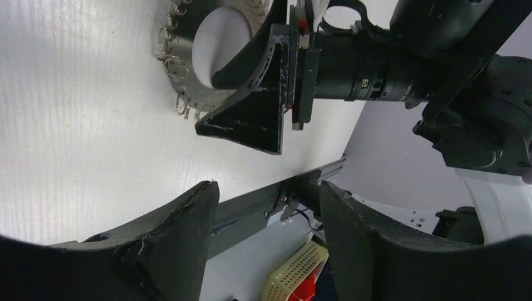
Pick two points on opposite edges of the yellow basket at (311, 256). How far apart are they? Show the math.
True span ≈ 7.7 cm
Edge pixels: (284, 264), (301, 282)
Span in pixels = √((301 − 284)² + (282 − 264)²) = 25 px
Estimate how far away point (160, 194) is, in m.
0.295
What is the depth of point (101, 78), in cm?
19.5
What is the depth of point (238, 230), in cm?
50.4
